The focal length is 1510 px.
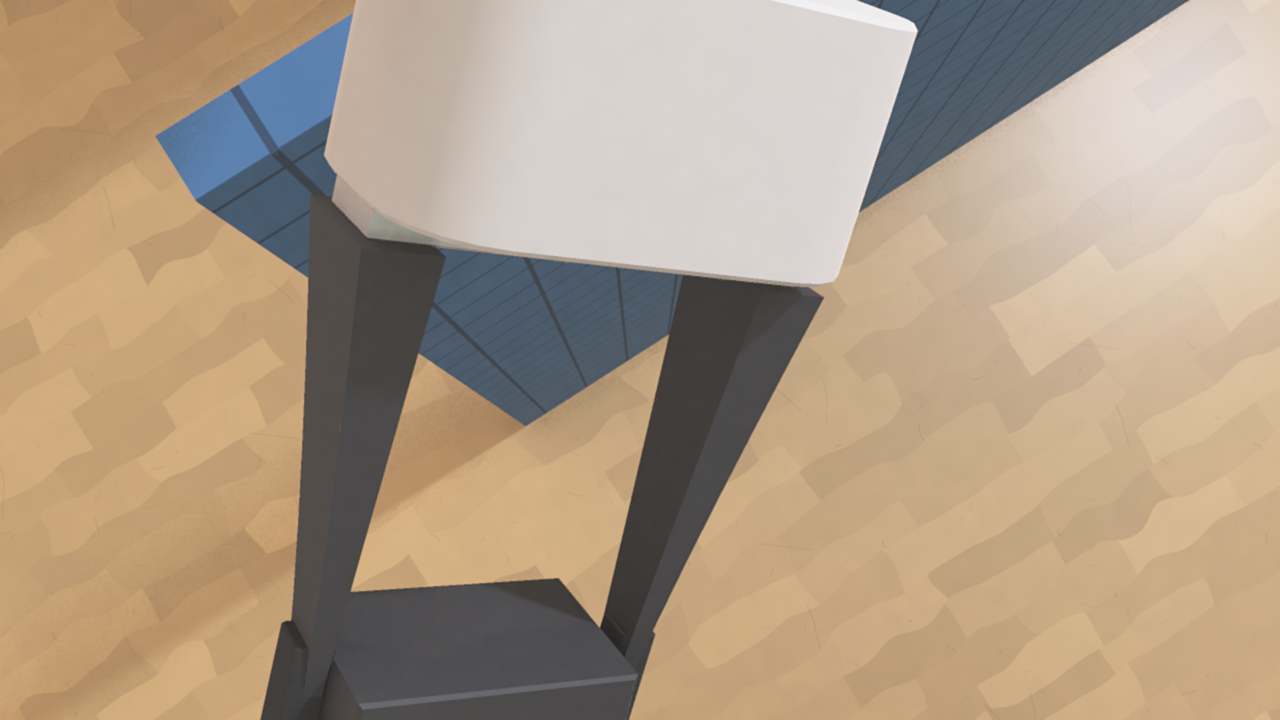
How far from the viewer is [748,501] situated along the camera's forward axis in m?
1.436

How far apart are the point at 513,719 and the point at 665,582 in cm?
4.5

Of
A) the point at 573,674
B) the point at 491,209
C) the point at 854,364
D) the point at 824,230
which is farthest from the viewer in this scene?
the point at 854,364

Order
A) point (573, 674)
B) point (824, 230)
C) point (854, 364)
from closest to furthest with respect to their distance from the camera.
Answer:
point (824, 230), point (573, 674), point (854, 364)

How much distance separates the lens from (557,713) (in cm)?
31.0

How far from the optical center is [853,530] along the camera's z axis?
1.433m

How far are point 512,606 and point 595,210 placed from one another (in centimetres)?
11.3

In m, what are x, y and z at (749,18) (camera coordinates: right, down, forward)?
(0.018, -0.057, 0.253)

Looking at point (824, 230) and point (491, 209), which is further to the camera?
point (824, 230)

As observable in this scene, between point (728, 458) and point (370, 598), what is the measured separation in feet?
0.269

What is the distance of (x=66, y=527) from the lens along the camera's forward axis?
1435mm

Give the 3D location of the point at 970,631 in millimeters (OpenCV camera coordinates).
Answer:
(312, 256, 1424)

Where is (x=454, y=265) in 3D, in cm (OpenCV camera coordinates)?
(-7.6, -3.9, 61.9)

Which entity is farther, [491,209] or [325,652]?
[325,652]

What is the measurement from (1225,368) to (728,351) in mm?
1264

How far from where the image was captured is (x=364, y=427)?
27.2 centimetres

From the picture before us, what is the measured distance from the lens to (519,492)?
143.7cm

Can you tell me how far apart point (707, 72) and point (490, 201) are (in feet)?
0.141

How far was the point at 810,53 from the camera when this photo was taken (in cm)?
26.2

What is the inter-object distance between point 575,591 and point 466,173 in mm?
1211

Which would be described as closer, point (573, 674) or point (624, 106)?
point (624, 106)

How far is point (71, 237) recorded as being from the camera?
1462 mm

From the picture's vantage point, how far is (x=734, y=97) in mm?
258
